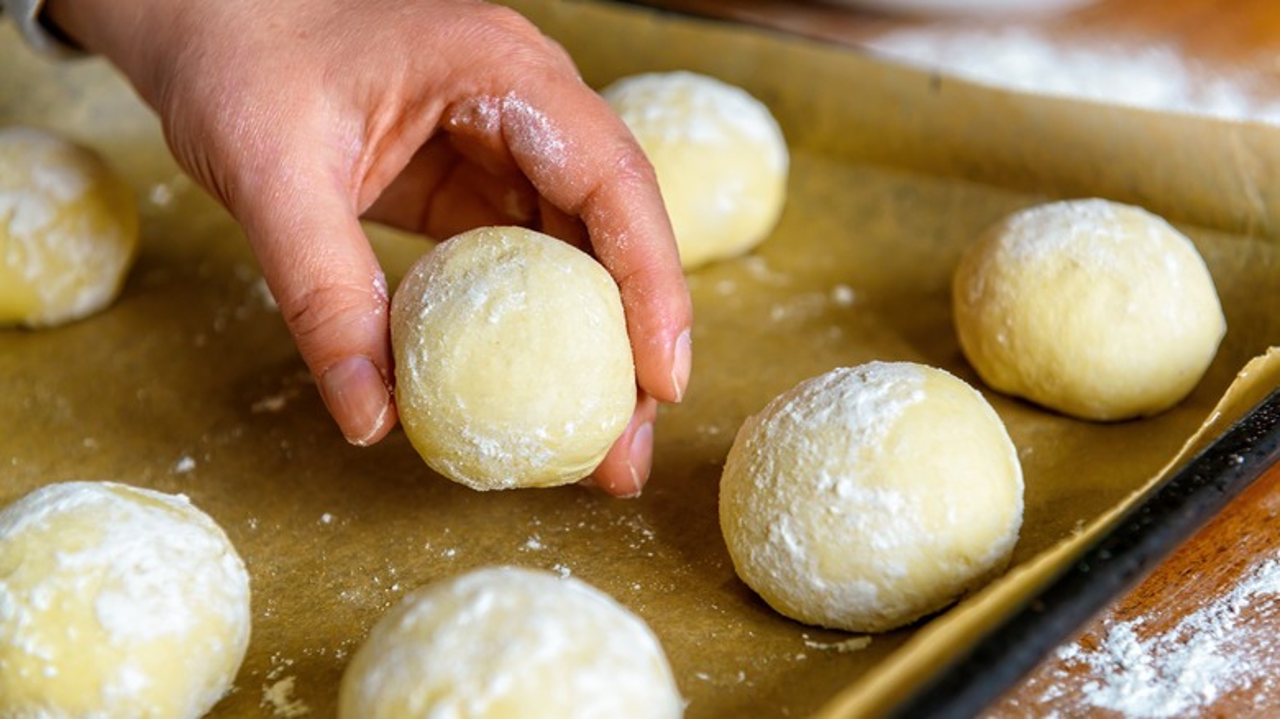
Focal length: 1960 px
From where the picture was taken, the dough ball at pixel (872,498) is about 37.4 cm away.
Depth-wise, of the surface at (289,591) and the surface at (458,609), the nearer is the surface at (458,609).
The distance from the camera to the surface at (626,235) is 40.9 cm.
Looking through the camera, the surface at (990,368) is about 45.8 cm away.
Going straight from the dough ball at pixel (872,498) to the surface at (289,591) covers 12.3 cm.
